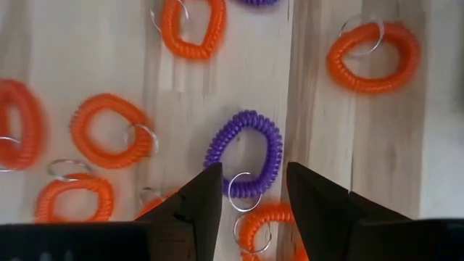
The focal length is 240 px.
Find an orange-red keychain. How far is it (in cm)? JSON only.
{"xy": [18, 158], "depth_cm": 16.2}
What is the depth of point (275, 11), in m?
0.16
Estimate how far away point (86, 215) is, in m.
0.16
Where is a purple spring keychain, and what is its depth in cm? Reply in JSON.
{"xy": [251, 188], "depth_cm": 14.9}
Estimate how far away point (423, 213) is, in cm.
14.9
